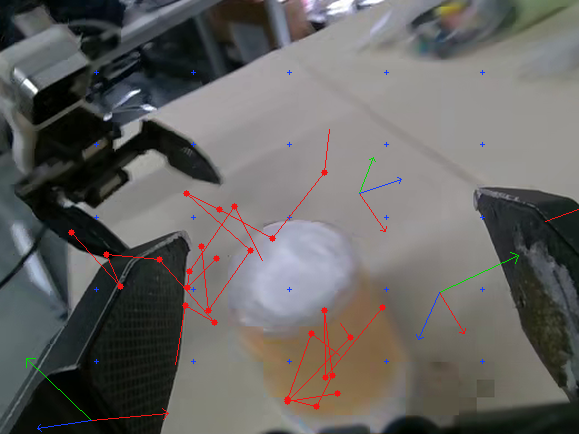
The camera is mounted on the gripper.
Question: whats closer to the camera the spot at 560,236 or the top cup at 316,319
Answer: The spot at 560,236 is nearer the lens.

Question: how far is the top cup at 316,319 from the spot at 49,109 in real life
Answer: It's about 0.192 metres.

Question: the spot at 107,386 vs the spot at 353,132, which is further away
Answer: It's the spot at 353,132.

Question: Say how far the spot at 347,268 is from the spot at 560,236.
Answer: That's roughly 0.135 metres.

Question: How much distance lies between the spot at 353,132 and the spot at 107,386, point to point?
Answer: Roughly 0.462 metres.

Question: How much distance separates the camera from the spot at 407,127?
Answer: Maybe 0.480 metres.

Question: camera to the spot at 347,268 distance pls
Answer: Looks like 0.200 metres.

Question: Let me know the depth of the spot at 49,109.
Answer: Its depth is about 0.248 metres.

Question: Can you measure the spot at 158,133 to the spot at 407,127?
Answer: Around 0.283 metres.

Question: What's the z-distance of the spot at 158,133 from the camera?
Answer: 0.313 metres from the camera.

